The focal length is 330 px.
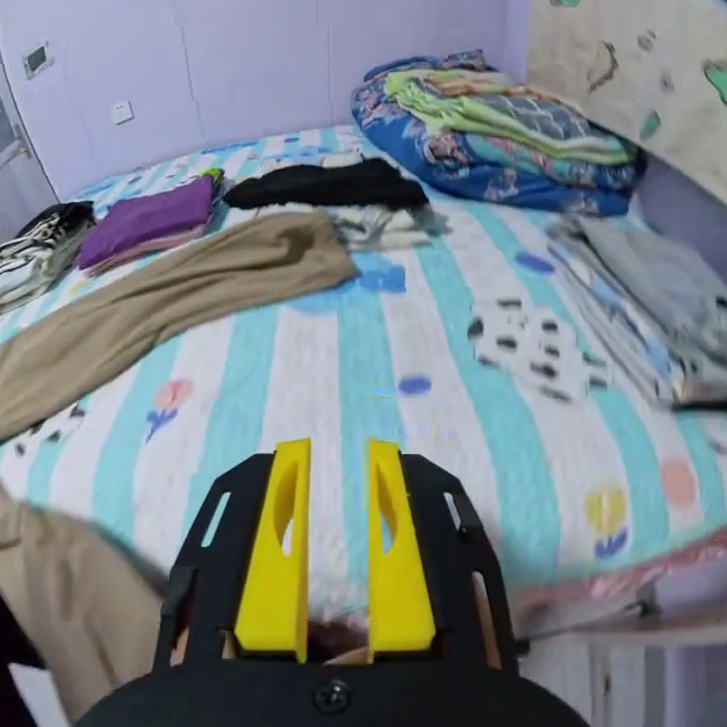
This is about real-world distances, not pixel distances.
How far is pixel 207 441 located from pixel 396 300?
0.302m

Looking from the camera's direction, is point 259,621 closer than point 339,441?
Yes

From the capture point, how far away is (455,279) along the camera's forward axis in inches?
19.34

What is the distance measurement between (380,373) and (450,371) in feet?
0.261

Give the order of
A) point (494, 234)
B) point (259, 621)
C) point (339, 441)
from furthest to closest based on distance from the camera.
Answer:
point (494, 234)
point (339, 441)
point (259, 621)

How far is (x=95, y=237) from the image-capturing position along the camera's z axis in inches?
22.66

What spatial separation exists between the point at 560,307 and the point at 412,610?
519 mm

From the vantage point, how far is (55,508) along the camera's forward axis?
242 millimetres

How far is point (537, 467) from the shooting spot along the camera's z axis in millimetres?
274

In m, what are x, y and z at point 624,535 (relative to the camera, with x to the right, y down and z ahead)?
(0.270, 0.152, 0.238)

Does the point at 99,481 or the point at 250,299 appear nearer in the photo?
the point at 99,481

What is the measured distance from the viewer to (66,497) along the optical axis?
9.87 inches

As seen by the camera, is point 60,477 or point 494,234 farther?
point 494,234

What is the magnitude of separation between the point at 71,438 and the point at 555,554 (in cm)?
56.2

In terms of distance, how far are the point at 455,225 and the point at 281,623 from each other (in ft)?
2.217

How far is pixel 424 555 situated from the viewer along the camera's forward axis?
68 millimetres

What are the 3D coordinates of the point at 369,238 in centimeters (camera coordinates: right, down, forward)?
(1.2, -20.6, 53.2)

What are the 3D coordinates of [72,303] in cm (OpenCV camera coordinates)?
(-54.3, -15.2, 47.9)

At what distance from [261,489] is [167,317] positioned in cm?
42.4

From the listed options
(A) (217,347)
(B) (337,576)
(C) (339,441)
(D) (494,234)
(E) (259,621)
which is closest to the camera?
(E) (259,621)

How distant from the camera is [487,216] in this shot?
0.650m

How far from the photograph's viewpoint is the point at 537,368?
37.0 centimetres

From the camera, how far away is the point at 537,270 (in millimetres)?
521
